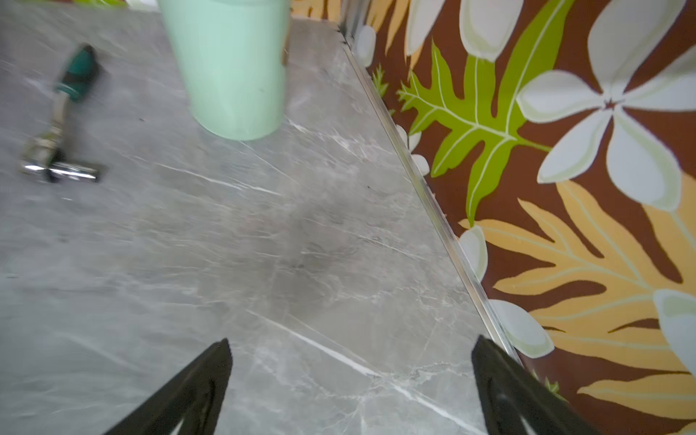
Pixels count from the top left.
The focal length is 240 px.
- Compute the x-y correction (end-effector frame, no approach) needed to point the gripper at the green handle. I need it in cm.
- 26.2 centimetres left; 10.4 centimetres up.
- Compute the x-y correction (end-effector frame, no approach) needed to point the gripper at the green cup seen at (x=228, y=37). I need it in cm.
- 9.3 centimetres left; 12.0 centimetres up.
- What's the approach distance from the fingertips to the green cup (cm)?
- 16.2 centimetres.
